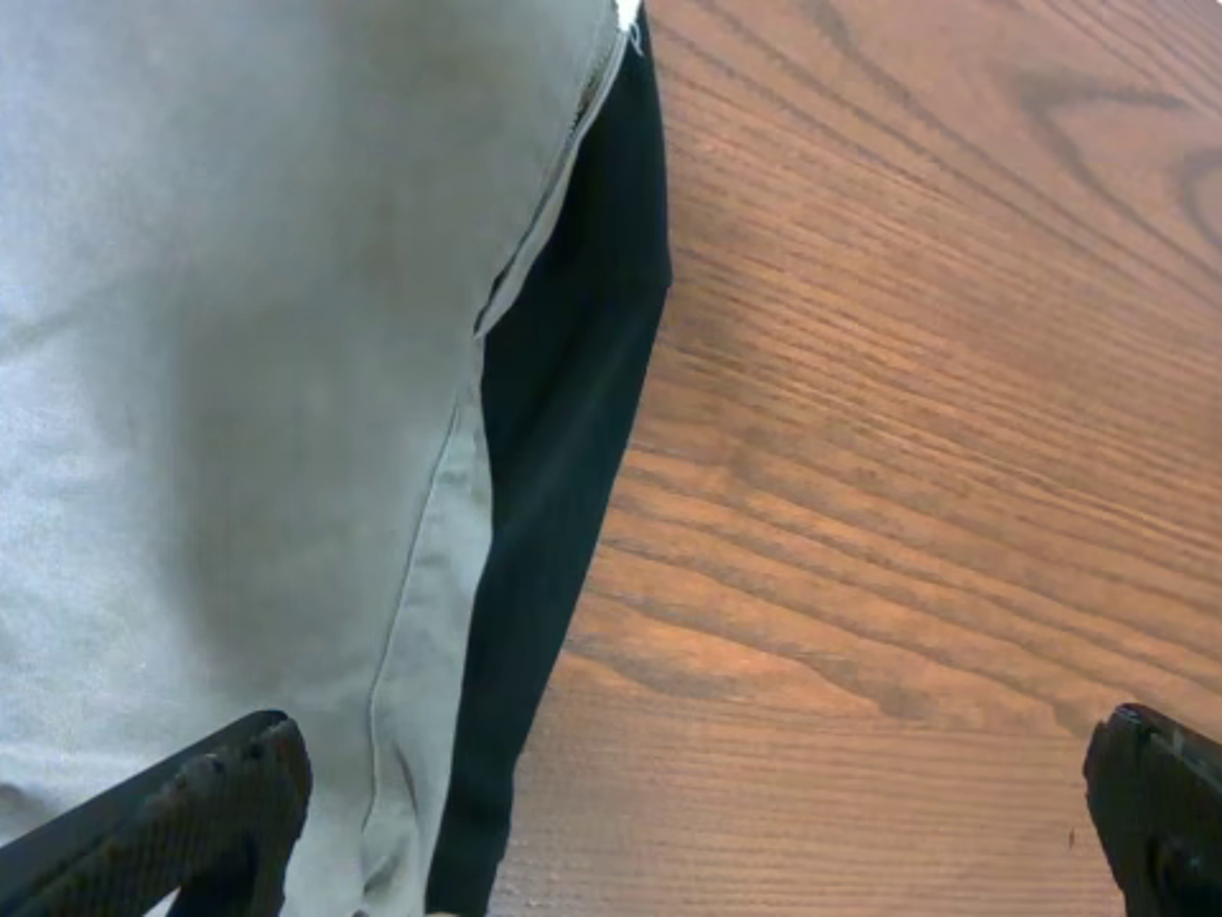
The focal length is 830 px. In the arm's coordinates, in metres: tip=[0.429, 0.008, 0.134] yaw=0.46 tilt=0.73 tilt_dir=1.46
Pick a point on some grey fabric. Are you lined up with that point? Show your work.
Grey fabric: at (217, 192)
Going straight down, the gripper lands at: (475, 652)
Error right in the image ≈ -0.065 m
Error up in the image ≈ 0.105 m
Image right, in the arm's axes = (cos(yaw), sin(yaw)) = (cos(0.46), sin(0.46)) = (0.896, 0.444)
Image up, in the arm's axes = (-sin(yaw), cos(yaw)) = (-0.444, 0.896)
Move = error right * image right + error up * image up = -0.065 * (0.896, 0.444) + 0.105 * (-0.444, 0.896) = (-0.105, 0.065) m
New position = tip + move = (0.429, 0.008) + (-0.105, 0.065) = (0.324, 0.073) m
Distance to move = sqrt((-0.105)^2 + 0.065^2) = 0.123 m
Lined up (within 0.02 m)? 0.123 >= 0.02, so no
